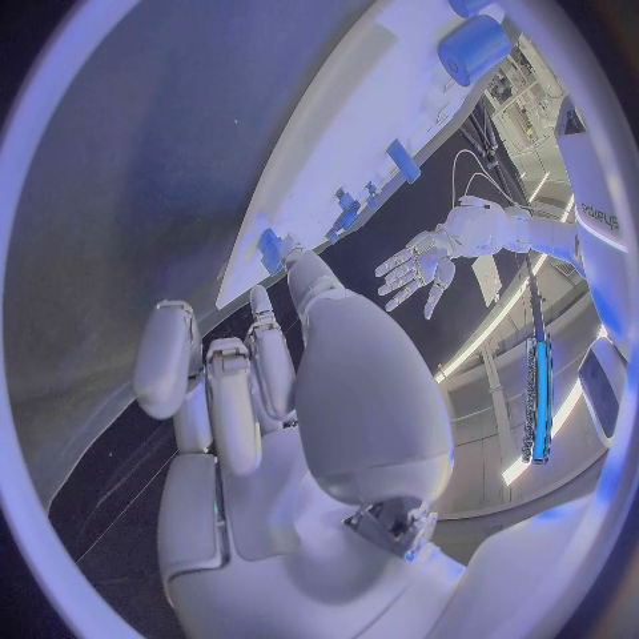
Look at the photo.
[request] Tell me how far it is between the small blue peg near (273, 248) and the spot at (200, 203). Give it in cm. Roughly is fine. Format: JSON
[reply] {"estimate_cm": 7}
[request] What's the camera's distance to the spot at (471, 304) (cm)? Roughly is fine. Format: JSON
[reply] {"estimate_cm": 101}
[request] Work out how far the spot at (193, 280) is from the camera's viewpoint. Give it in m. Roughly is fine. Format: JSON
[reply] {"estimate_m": 0.11}
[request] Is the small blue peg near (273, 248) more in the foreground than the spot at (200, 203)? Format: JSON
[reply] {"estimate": false}
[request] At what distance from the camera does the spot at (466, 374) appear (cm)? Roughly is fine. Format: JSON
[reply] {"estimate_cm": 244}
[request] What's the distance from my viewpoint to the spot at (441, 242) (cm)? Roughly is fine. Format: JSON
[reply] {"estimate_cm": 31}
